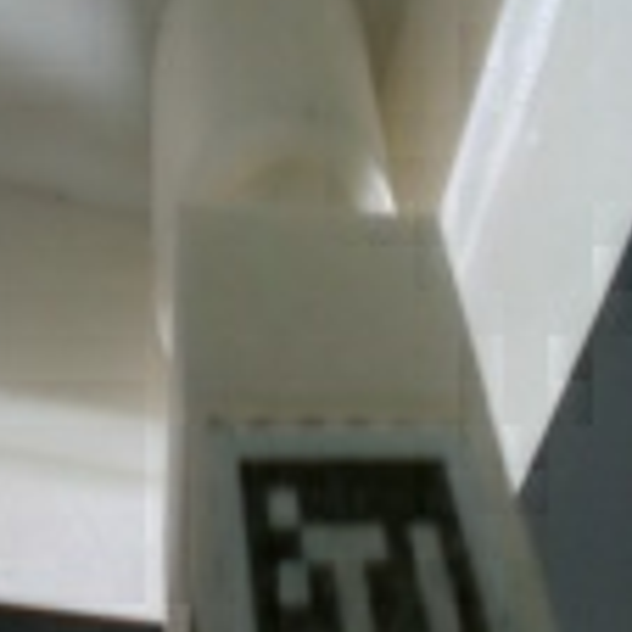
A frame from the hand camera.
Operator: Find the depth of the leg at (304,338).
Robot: The leg at (304,338) sits about 8.1 cm away.
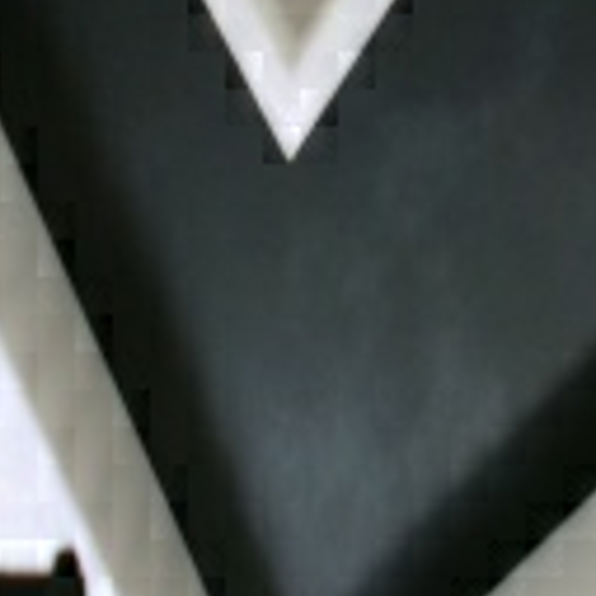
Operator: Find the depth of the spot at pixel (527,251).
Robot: The spot at pixel (527,251) sits about 16.1 cm away.
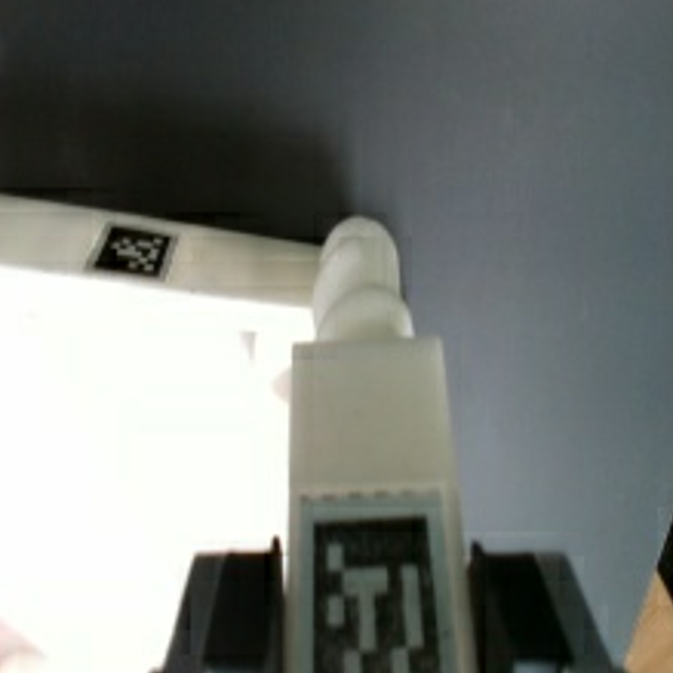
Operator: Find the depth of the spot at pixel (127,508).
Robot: The spot at pixel (127,508) sits about 20.9 cm away.
